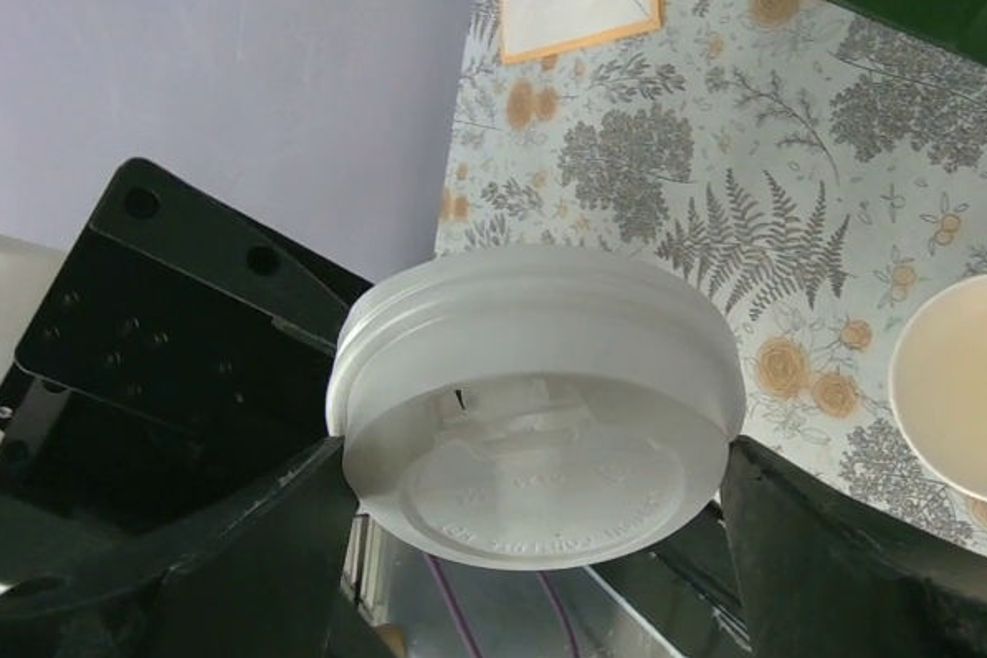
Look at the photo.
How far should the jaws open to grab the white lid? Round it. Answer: 8 cm
